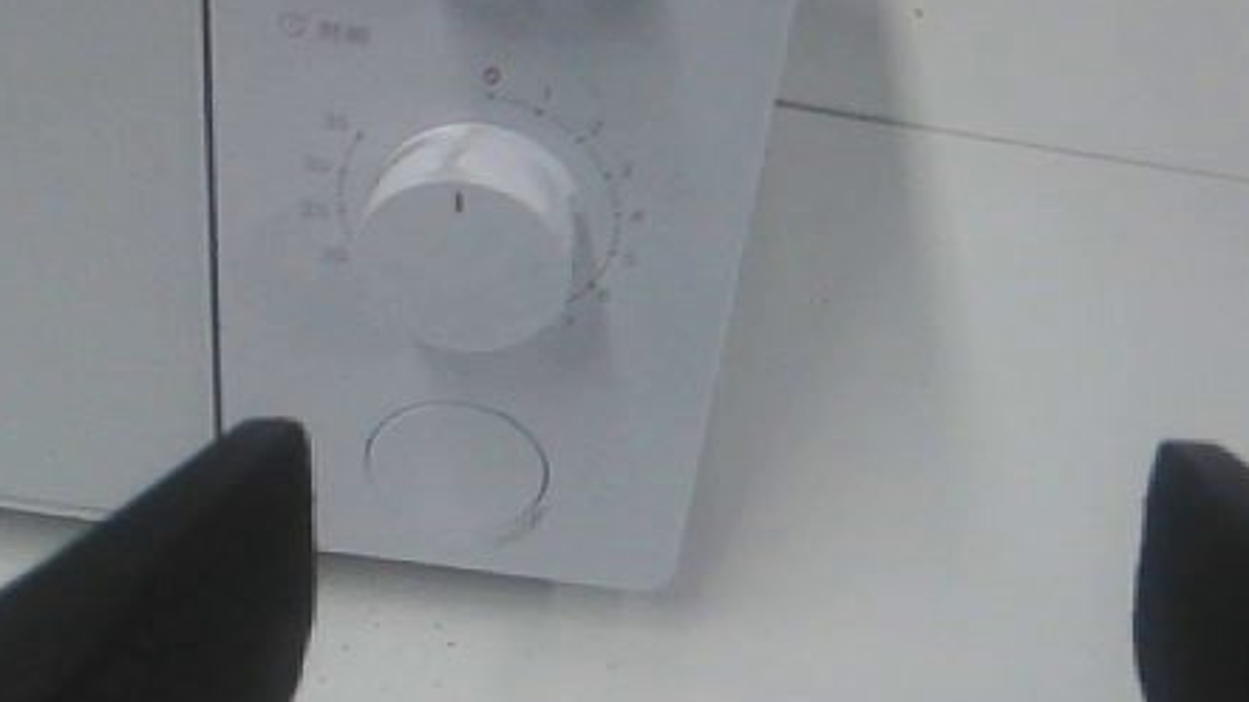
### How wide should I open the fingers to get around the round button?
A) 3.3 cm
B) 6.1 cm
A) 3.3 cm

### Guess how far the round button is from the lens.
A) 11.8 cm
B) 27.1 cm
C) 7.8 cm
D) 17.9 cm
B) 27.1 cm

